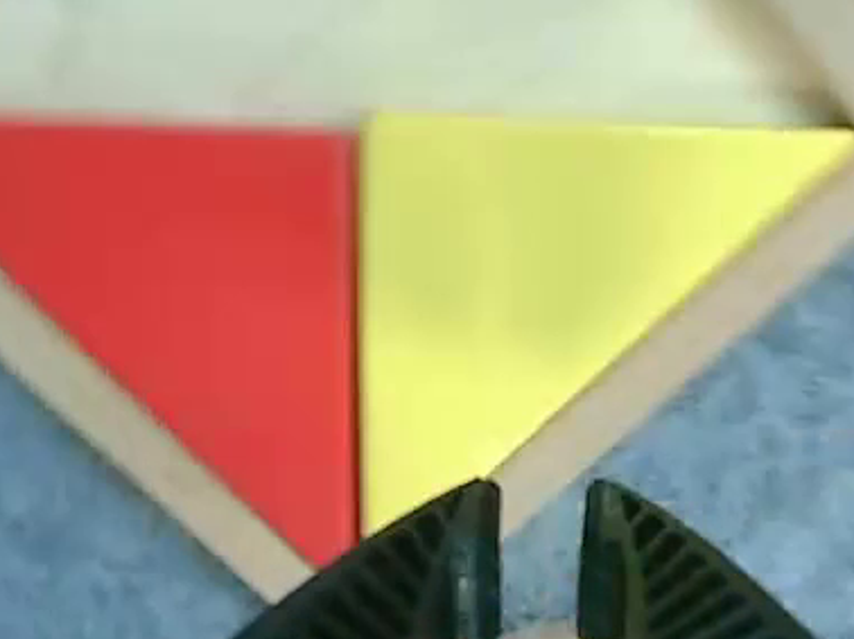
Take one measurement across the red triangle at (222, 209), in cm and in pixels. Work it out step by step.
Physical size ≈ 4.4 cm
Opposite edges: (87, 351), (298, 131)
Apparent size = √((298 - 87)² + (351 - 131)²) = 305 px
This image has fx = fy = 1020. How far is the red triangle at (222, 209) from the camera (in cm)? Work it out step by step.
Distance from the camera = focal length × physical size / apparent size = 1020 × 4.4 / 305 = 14.7 cm
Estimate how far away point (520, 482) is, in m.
0.15
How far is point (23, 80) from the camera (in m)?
0.14
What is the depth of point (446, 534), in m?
0.11
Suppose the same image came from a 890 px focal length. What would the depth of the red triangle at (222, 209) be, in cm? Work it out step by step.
Distance from the camera = focal length × physical size / apparent size = 890 × 4.4 / 305 = 12.8 cm
